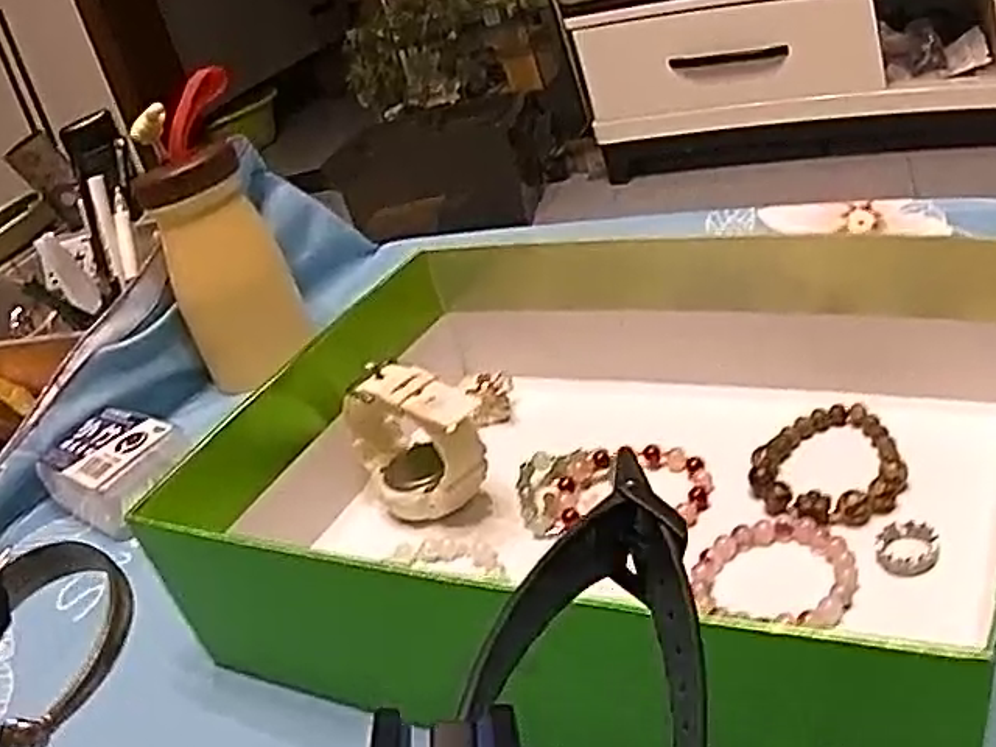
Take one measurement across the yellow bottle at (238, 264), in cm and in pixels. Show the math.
Actual span ≈ 6.5 cm
Edges: (175, 292), (278, 248)
Apparent span = sqrt((278 - 175)^2 + (292 - 248)^2) = 112 px
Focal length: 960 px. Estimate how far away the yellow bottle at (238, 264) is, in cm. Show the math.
Distance from the camera = focal length * actual span / apparent span = 960 * 6.5 / 112 = 55.7 cm
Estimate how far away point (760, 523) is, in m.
0.324
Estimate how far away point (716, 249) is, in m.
0.366
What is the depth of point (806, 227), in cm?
50.6
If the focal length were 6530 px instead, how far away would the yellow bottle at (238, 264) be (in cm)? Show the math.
Distance from the camera = focal length * actual span / apparent span = 6530 * 6.5 / 112 = 379.0 cm
